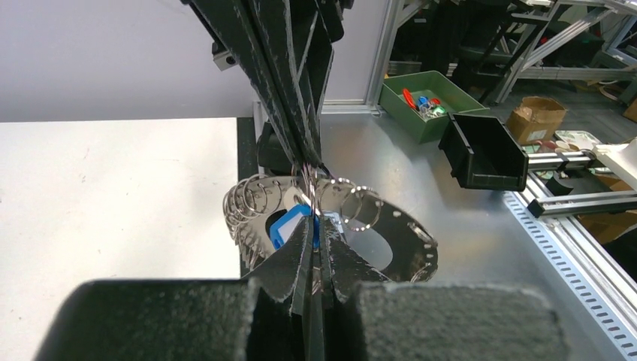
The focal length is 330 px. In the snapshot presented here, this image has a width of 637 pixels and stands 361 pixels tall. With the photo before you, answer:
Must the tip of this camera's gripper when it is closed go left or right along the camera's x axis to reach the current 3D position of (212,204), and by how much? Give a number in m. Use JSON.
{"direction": "left", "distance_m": 0.183}

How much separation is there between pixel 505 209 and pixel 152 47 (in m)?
0.756

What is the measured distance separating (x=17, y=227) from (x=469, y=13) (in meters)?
1.964

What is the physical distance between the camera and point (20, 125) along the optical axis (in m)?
0.629

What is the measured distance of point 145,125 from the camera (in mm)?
676

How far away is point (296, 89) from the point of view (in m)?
0.138

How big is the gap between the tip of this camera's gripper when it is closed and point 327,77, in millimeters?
80

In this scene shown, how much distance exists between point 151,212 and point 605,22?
3548 mm

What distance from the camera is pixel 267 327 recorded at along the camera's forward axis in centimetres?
4.1

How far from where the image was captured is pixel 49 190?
1.723 feet

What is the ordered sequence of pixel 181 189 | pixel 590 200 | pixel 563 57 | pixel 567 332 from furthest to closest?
pixel 563 57 → pixel 590 200 → pixel 181 189 → pixel 567 332

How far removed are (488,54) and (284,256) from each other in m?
1.844

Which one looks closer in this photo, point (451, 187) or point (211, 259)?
point (211, 259)

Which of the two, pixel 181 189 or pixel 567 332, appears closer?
pixel 567 332

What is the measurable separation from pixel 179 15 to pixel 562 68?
2.968 meters

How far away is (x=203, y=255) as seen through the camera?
1.561ft

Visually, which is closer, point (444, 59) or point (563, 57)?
point (444, 59)

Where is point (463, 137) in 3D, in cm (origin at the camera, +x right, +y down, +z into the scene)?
(27.2, -9.0, 62.8)

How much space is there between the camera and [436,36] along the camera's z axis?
2.084 metres

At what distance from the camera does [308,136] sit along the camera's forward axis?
14.1 cm

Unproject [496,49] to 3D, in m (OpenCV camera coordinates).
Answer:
(0.914, -0.703, 1.690)

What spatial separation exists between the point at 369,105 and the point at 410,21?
1707 millimetres

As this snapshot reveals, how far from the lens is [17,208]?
495 mm

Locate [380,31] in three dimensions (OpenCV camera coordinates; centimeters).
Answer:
(12.3, -32.4, 68.9)

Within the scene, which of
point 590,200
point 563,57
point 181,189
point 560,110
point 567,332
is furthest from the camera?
point 563,57

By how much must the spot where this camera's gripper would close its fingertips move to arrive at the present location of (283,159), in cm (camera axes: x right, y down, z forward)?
(-5.7, -5.5, 33.6)

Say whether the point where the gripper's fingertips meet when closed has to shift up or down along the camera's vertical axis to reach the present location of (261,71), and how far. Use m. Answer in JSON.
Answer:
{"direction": "up", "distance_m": 0.065}
